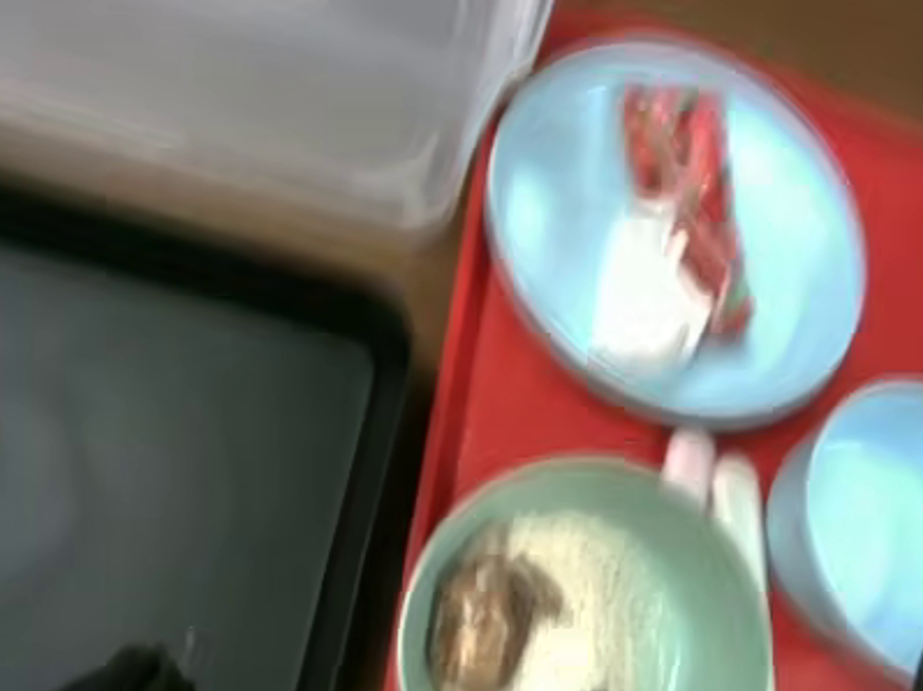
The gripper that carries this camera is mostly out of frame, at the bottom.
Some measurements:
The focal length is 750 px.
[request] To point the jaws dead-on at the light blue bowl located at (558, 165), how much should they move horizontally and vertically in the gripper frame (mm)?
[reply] In the gripper's own frame, pointing the fingers straight at the light blue bowl located at (558, 165) calls for a shift of 3 millimeters right and 26 millimeters up.
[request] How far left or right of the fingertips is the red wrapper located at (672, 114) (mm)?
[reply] About 58 millimeters right, I think.
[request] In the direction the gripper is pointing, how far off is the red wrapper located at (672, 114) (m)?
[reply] Estimated 0.317 meters.
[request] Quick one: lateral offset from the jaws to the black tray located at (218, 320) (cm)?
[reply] Roughly 12.3 centimeters left for the black tray located at (218, 320).
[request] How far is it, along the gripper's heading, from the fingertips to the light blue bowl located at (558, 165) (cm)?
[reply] It's 28.4 centimeters.
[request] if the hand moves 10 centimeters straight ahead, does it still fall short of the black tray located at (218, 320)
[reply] Yes.
